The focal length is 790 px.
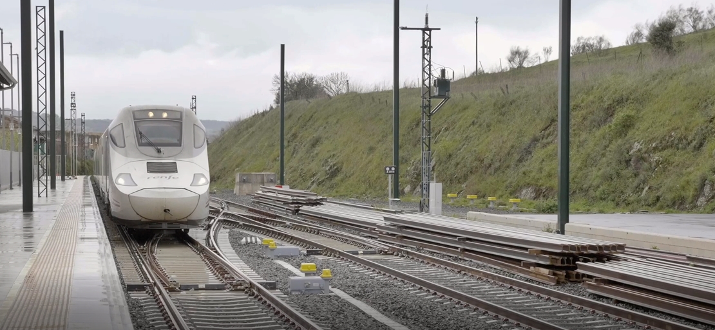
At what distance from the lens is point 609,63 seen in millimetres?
45406

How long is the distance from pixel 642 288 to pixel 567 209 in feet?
26.0

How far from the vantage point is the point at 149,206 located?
17469mm

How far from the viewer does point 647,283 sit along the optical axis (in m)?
10.3

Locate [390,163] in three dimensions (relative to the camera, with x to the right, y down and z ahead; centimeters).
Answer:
(209, -8, 4972)

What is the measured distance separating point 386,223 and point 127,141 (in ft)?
21.9

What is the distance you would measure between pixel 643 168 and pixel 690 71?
7295 millimetres

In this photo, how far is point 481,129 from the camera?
4466cm

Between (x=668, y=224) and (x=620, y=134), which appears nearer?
(x=668, y=224)

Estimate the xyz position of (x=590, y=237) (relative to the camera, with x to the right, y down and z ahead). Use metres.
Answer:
(5.30, 1.64, 17.97)

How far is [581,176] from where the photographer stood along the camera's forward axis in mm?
33062

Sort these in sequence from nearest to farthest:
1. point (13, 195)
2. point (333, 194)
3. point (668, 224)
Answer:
point (668, 224) → point (13, 195) → point (333, 194)

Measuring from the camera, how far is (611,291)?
10.8 meters

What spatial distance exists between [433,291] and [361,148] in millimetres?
44946

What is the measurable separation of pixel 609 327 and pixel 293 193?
23.8m

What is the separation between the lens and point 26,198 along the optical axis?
84.1 feet

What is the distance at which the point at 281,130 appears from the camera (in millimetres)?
47312

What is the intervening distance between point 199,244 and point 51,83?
120ft

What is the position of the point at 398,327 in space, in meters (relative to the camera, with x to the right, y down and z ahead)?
(0.48, 1.89, 9.17)

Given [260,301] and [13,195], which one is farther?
[13,195]

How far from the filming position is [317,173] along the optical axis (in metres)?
58.8

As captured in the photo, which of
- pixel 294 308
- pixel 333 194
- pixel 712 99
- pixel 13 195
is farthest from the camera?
pixel 333 194
